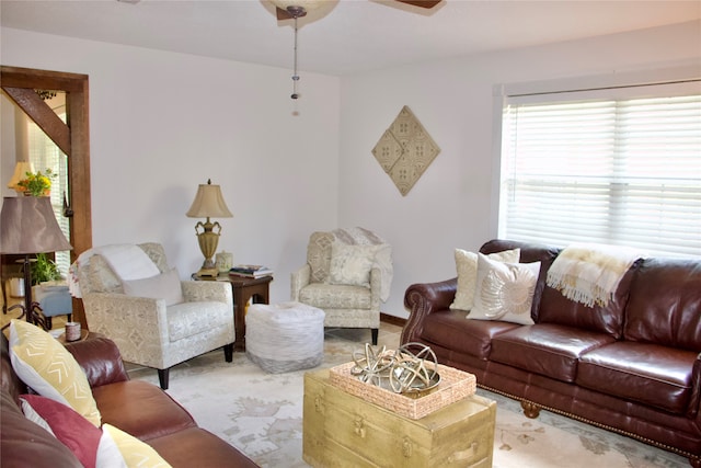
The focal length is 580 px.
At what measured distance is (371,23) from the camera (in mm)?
3766

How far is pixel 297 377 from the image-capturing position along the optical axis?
401 centimetres

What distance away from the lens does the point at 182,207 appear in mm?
4992

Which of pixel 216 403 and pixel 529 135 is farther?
pixel 529 135

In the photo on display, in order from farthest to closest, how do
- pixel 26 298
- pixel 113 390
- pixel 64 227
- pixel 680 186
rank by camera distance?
pixel 64 227 → pixel 680 186 → pixel 26 298 → pixel 113 390

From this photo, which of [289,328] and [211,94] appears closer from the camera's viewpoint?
[289,328]

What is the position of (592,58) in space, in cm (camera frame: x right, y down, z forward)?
(173, -125, 415)

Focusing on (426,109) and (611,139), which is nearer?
(611,139)

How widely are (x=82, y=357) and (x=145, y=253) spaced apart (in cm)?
177

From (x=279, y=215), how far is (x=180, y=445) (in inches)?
147

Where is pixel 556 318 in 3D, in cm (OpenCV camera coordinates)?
(135, 55, 380)

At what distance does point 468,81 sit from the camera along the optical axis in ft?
16.0

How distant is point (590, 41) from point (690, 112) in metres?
0.85

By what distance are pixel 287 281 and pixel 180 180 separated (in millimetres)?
1515

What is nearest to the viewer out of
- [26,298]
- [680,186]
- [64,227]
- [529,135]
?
[26,298]

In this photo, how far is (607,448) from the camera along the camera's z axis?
3072 mm

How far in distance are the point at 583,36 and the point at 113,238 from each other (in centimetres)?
384

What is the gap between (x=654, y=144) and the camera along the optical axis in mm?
3969

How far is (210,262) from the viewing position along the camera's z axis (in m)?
4.82

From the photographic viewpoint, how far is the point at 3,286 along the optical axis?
17.9 feet

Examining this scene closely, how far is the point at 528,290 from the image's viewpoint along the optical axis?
3850 mm

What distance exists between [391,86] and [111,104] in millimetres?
2484

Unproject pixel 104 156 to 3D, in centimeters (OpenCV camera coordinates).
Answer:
(-191, -61, 451)
